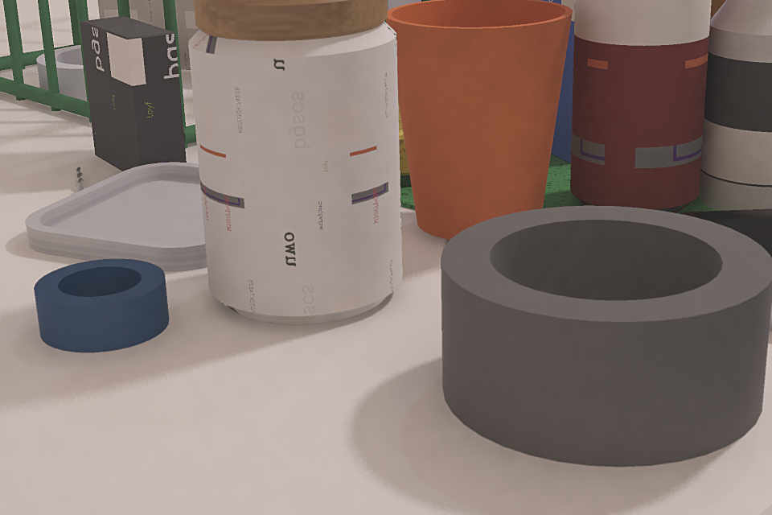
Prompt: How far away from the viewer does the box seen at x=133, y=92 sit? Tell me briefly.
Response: 649 mm from the camera.

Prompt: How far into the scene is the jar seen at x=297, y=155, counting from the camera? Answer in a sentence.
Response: I'd estimate 452 mm.

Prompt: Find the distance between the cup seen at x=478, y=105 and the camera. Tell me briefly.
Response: Close to 528 mm.

